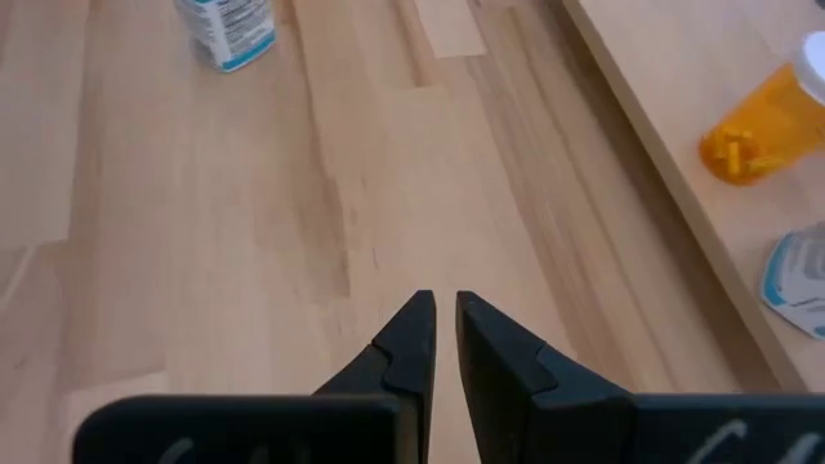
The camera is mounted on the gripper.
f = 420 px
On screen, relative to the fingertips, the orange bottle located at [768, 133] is higher.
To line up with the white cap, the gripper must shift right.
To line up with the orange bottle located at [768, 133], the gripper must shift right.
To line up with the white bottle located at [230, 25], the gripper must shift left.
